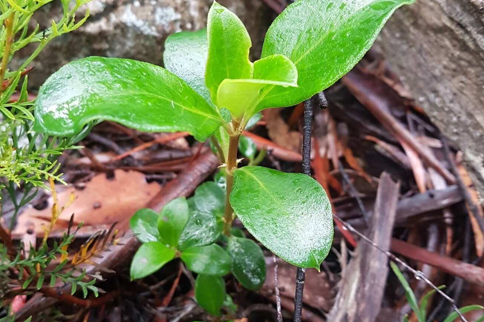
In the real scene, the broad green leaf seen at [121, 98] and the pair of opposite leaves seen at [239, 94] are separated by 4 centimeters, point to point.
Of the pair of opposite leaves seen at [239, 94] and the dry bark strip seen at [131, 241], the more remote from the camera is the dry bark strip.
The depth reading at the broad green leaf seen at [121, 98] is 16 centimeters.
